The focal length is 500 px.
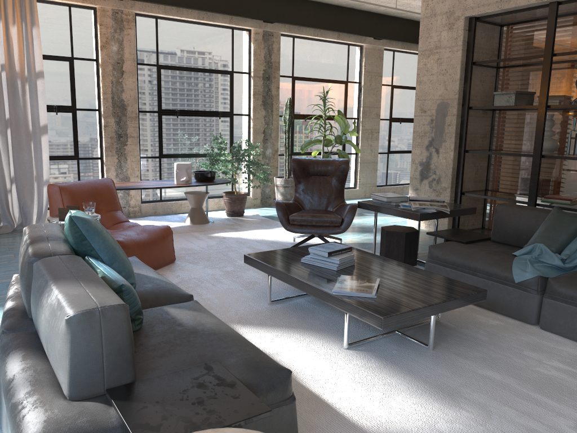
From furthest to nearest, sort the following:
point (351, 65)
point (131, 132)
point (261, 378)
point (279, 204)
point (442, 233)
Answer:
point (351, 65) → point (131, 132) → point (279, 204) → point (442, 233) → point (261, 378)

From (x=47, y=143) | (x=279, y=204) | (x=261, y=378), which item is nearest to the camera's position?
(x=261, y=378)

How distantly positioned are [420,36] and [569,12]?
64.5 inches

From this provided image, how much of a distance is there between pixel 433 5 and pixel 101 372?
5.88m

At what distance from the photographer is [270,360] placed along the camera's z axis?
2.02 m

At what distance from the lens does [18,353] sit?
200 centimetres

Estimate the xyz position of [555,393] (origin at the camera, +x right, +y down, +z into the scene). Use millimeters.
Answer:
(1340, 885, 2504)

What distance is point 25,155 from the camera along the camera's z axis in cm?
580

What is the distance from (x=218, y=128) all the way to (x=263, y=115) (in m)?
0.76

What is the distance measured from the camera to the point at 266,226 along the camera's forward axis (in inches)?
252

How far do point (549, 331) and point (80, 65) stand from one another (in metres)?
5.92

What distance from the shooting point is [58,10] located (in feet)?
19.9

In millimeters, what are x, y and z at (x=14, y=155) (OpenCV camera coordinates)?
(-3137, -701, 5730)

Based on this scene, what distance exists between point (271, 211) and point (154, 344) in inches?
217

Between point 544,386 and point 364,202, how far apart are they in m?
2.61

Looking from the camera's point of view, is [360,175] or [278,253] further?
[360,175]

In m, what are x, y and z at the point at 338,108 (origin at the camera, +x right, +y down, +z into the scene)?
(0.87, -1.88, 8.70)

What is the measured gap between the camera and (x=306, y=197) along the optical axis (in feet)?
18.1

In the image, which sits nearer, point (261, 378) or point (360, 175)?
point (261, 378)

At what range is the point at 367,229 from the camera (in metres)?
6.41

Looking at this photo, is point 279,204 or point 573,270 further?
point 279,204

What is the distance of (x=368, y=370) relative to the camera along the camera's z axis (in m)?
2.70

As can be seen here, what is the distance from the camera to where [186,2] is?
6645 millimetres
